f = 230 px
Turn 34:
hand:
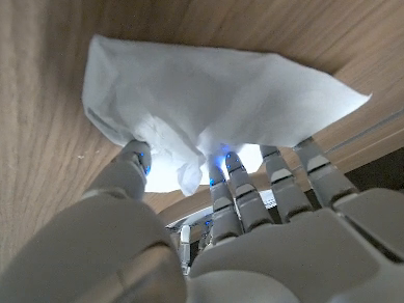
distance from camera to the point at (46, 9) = 7.2 cm
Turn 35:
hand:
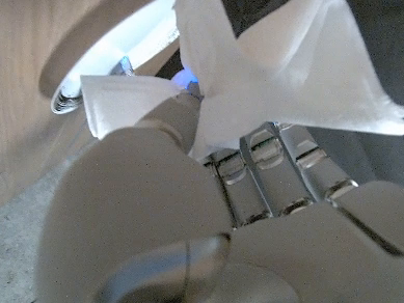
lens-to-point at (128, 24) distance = 29.7 cm
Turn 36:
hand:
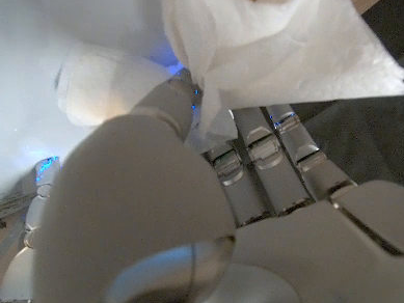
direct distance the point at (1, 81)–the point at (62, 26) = 3.8 cm
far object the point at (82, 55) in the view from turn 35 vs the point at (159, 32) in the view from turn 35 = The point at (159, 32) in the view from turn 35
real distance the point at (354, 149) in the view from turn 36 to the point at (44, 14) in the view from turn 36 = 34.1 cm
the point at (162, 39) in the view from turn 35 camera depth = 41.5 cm
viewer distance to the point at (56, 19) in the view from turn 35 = 20.3 cm
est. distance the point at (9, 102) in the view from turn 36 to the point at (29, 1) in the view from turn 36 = 5.8 cm
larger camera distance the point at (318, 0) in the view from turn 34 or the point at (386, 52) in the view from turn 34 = The point at (386, 52) in the view from turn 34
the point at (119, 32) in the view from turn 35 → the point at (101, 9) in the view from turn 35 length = 7.2 cm
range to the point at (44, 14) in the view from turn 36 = 9.8 cm
